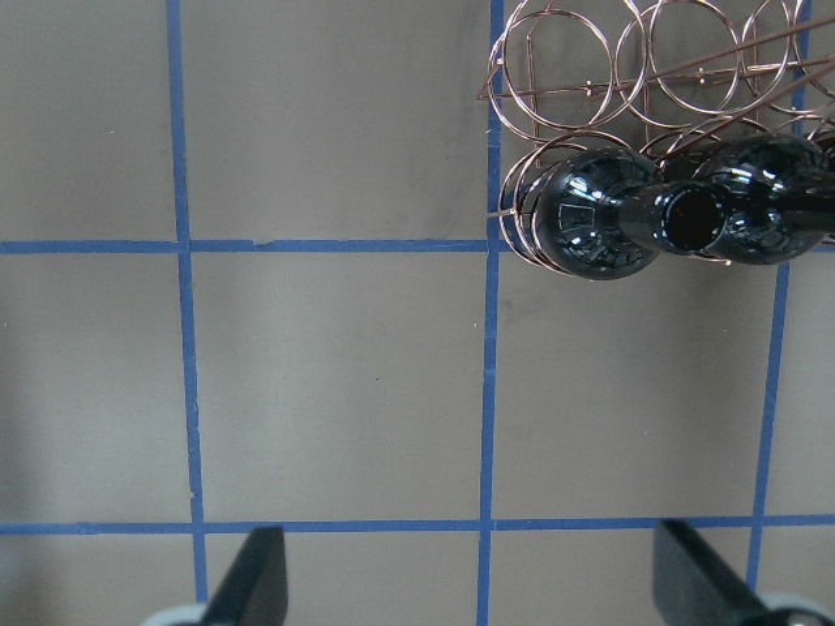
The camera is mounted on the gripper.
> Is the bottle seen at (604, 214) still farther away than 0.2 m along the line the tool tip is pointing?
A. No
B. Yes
A
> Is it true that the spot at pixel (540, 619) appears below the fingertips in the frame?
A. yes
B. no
A
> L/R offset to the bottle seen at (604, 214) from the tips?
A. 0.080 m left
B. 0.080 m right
B
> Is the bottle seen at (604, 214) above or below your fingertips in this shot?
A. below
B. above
B
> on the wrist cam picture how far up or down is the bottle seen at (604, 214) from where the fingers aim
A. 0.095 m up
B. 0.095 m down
A
